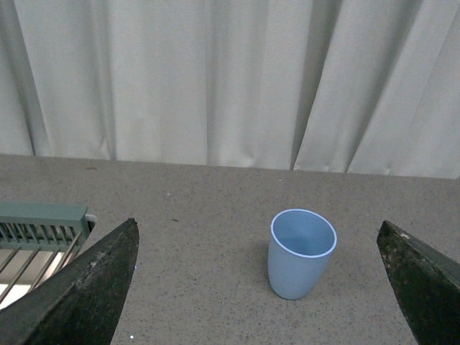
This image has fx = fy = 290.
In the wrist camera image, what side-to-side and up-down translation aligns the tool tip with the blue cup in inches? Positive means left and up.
[-3.6, -8.2]
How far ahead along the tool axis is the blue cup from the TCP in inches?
8.5
